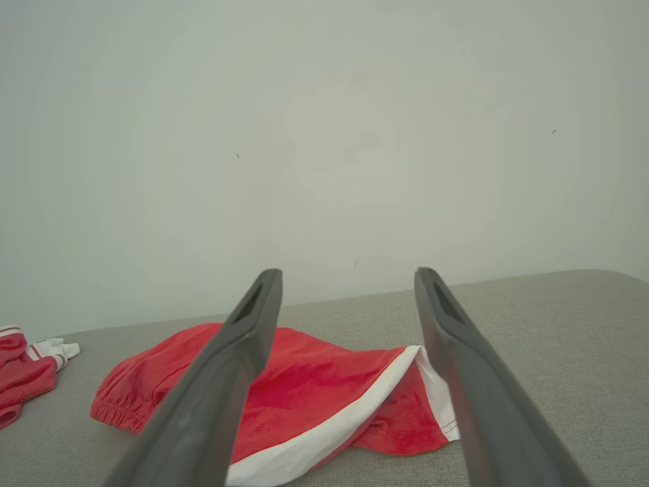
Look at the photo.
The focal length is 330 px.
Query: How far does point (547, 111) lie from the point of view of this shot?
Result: About 51.4 cm.
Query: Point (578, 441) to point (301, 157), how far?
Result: About 53.4 cm.
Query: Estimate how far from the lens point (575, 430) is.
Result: About 23.6 cm.
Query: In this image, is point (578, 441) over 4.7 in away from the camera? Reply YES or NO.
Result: YES.
